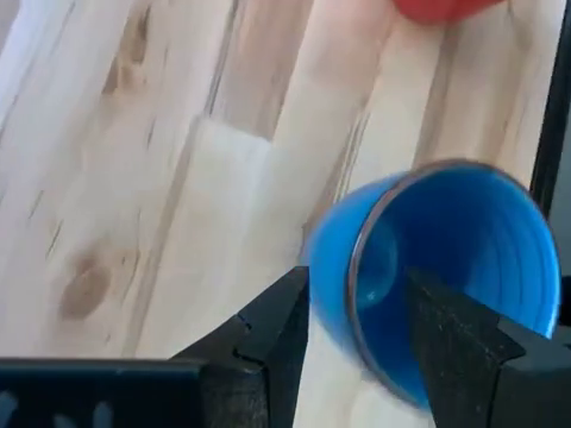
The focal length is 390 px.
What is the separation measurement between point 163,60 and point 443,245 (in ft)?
0.556

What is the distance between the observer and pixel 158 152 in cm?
20.7

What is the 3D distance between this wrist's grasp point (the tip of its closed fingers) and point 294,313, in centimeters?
3.7

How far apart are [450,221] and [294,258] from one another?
9.2 centimetres

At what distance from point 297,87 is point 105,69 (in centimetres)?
9.9

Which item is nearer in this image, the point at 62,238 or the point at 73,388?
the point at 73,388

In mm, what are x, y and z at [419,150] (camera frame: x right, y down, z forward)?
(86, -41, 238)

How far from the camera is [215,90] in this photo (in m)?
0.214

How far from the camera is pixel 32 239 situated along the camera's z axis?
0.193 metres

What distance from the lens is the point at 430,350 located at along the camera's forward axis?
8.3 cm

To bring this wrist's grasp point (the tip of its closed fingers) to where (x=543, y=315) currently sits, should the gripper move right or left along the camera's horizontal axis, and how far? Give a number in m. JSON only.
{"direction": "right", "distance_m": 0.074}

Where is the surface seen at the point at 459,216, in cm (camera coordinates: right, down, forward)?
(7.2, 0.1, 15.3)

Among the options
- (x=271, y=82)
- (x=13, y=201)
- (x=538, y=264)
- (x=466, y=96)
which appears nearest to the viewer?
(x=538, y=264)

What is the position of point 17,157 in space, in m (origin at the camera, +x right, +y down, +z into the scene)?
(-0.125, -0.026, 0.193)

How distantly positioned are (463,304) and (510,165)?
21.9 centimetres

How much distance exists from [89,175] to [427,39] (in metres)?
0.215

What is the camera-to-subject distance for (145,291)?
0.202m

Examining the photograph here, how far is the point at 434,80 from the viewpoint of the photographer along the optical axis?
0.243 m

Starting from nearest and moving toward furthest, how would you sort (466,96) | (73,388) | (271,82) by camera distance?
(73,388) < (271,82) < (466,96)

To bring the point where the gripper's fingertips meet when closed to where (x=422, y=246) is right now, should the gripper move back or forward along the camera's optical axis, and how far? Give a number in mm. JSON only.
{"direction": "forward", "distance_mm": 67}

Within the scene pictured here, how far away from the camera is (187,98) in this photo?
8.29 inches

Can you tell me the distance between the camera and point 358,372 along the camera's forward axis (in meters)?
0.224

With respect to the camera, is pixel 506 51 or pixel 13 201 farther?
pixel 506 51

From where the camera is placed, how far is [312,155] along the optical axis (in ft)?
0.733

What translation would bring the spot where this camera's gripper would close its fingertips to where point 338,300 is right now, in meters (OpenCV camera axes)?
(-0.005, 0.008, 0.016)

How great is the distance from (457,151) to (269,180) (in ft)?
0.416

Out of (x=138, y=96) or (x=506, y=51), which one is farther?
(x=506, y=51)
